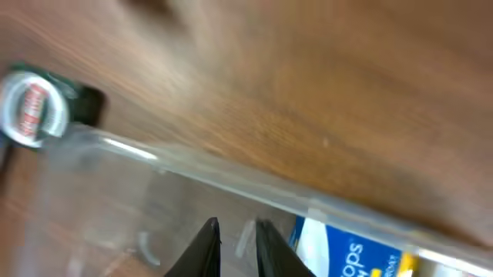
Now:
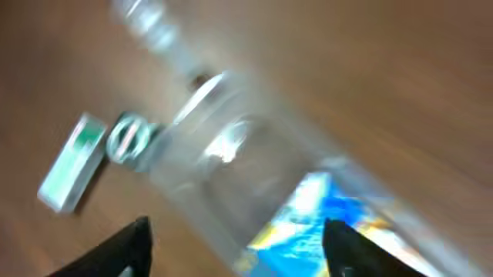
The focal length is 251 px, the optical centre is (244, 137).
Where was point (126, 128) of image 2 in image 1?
[23, 94]
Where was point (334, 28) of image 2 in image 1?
out of view
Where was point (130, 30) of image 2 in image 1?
out of view
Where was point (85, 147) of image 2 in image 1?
out of view
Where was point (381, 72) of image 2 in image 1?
out of view
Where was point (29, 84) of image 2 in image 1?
out of view
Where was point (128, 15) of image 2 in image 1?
out of view
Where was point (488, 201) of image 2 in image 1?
out of view
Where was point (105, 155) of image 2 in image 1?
[7, 141]
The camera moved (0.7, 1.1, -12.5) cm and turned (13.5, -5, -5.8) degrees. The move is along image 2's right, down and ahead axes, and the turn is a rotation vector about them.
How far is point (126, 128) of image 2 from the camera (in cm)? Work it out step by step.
In image 1: (23, 94)
Lens distortion: small
With the camera's turn undone = (23, 94) rotated by (-13.5, 5, 5.8) degrees = (65, 135)
Parallax in x = 65 − 126 = -61 px
Pixels from centre = 65 − 244 = -179 px
Depth = (focal length × move right − pixels from centre × move ahead) ÷ parallax = (251 × 0.7 − (-179) × (-12.5)) ÷ (-61) = (175.7 − 2237.5) ÷ (-61) = -2061.8 ÷ (-61) = 33.8 cm
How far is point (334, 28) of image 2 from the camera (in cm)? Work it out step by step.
In image 1: out of view, so can't triangulate
Depth ≈ 34.8 cm
